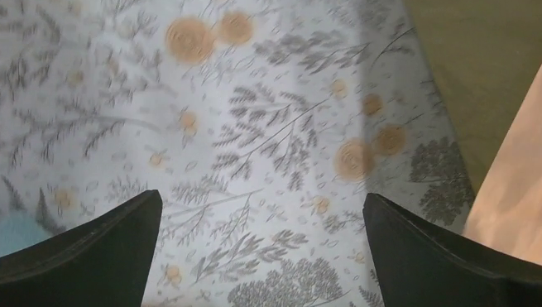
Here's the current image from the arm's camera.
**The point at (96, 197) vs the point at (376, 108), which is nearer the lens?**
the point at (96, 197)

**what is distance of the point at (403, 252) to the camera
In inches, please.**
4.2 in

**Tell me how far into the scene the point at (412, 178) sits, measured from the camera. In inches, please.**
13.9 in

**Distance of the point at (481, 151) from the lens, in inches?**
14.1 in

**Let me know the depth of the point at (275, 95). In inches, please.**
12.4 in

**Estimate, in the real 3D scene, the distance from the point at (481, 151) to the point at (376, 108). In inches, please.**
4.8 in

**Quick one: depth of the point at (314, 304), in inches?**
13.3 in

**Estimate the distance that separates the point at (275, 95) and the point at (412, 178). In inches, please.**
6.3 in

